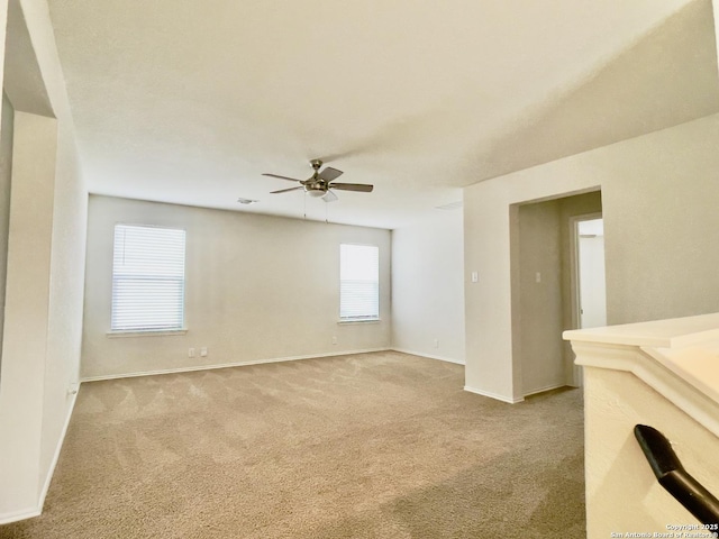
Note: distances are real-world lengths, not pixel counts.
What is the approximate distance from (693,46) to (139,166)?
14.4ft

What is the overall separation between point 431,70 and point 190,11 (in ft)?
4.15

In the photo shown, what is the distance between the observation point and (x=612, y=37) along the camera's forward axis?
71.7 inches

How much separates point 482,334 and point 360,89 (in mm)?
2977

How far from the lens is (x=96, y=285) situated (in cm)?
486

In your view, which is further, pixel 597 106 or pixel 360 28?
pixel 597 106

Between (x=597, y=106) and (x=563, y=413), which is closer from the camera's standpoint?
(x=597, y=106)

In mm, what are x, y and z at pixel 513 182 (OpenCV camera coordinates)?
(1632, -920, 3902)

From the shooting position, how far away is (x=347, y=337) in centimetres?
693

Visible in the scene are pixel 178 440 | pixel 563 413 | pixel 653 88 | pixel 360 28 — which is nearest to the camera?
pixel 360 28

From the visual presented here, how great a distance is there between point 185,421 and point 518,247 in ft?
12.2

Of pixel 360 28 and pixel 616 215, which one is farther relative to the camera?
pixel 616 215

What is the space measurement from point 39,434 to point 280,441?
1.49 meters

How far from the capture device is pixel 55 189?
2.12m

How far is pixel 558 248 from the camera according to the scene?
4.59 meters

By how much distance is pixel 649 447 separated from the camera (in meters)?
0.65

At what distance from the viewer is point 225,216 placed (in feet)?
19.1

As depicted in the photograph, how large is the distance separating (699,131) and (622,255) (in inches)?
39.0

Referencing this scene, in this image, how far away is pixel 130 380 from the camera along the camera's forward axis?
484cm

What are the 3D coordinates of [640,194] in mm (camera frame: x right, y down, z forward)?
(2232, -592, 2930)

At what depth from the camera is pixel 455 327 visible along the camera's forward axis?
6070 millimetres

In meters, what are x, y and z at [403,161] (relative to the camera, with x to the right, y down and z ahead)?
(0.43, -1.06, 3.61)

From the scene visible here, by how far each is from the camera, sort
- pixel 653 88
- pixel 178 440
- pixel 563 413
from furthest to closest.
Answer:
pixel 563 413 → pixel 178 440 → pixel 653 88
